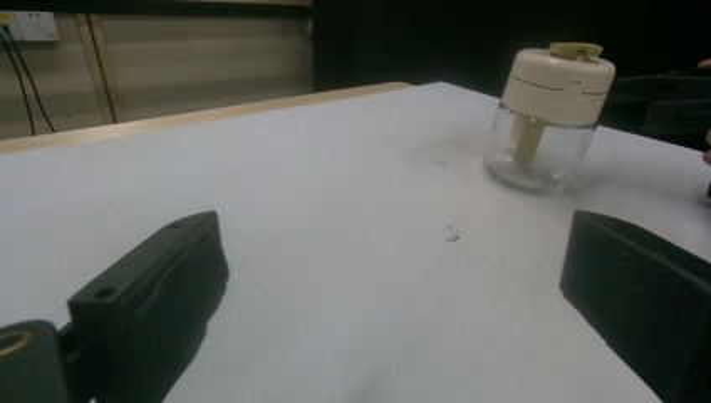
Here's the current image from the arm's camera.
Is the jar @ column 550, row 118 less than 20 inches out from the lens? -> Yes
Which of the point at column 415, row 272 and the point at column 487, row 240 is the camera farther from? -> point at column 487, row 240
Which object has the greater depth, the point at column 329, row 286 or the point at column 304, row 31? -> point at column 304, row 31
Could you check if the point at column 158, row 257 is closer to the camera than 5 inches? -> Yes
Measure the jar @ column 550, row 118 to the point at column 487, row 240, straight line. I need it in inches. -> 4.9
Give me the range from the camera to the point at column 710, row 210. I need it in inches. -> 13.5
